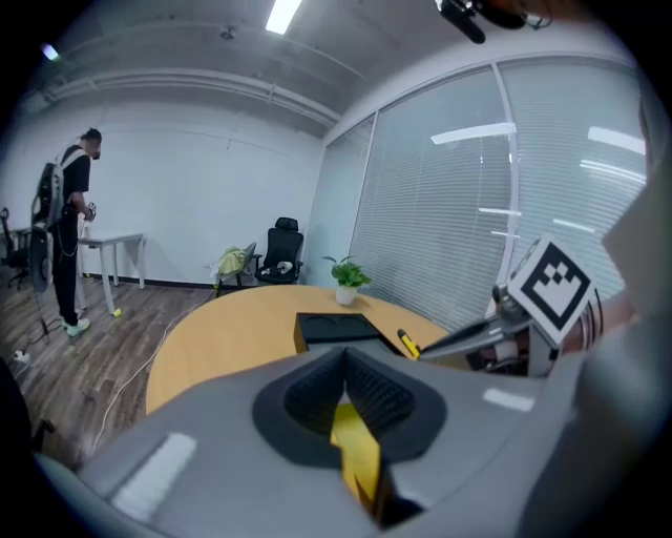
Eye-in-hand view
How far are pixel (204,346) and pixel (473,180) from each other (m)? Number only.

1.189

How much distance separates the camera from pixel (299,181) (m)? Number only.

2.160

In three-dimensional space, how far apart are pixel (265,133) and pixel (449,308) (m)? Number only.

2.854

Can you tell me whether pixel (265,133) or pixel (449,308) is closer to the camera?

pixel (449,308)

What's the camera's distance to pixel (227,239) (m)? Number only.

1.895

